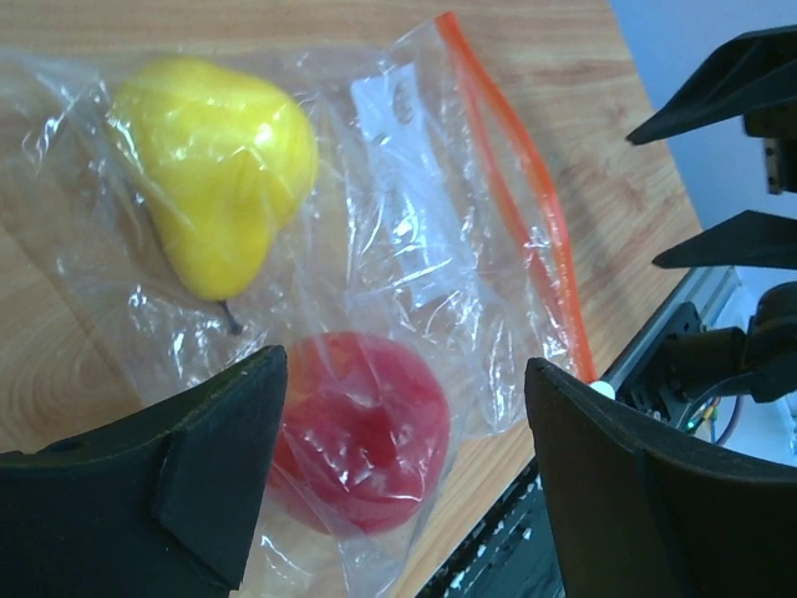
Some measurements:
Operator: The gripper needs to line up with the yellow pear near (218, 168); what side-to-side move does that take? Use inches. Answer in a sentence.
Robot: The left/right gap between the gripper fingers and the yellow pear near (218, 168) measures 2.6 inches left.
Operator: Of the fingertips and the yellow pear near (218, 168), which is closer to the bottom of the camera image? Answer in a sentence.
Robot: The fingertips are nearer the bottom of the camera image than the yellow pear near (218, 168).
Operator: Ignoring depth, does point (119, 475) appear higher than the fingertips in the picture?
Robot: No.
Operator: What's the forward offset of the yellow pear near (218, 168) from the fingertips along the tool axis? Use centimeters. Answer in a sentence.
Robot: In the gripper's forward direction, the gap from the tips to the yellow pear near (218, 168) measures 6.0 centimeters.
